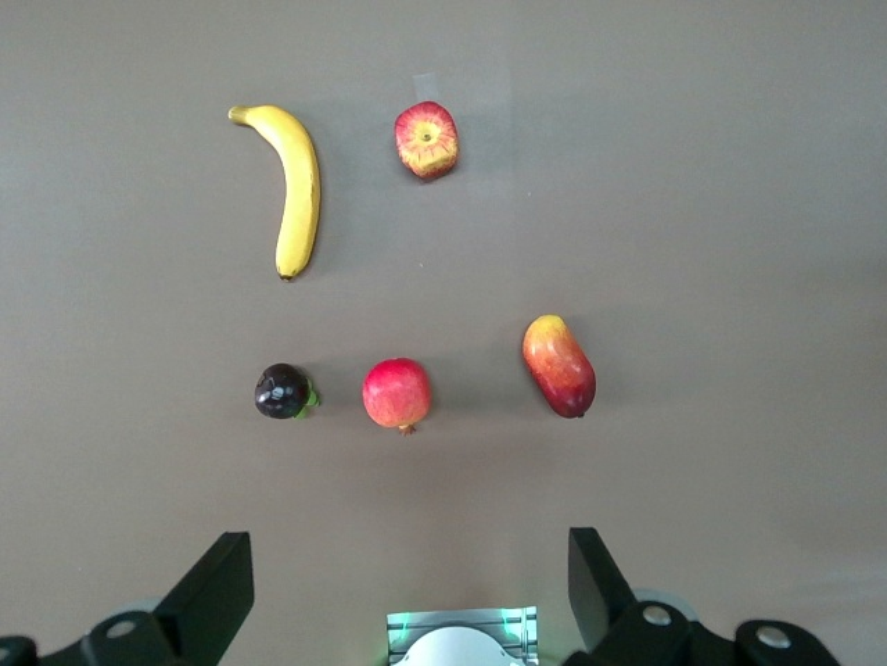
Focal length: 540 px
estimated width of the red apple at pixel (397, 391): 3 inches
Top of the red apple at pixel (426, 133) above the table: 2 inches
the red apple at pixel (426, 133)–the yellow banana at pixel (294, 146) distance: 6 inches
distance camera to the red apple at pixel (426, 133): 21 inches
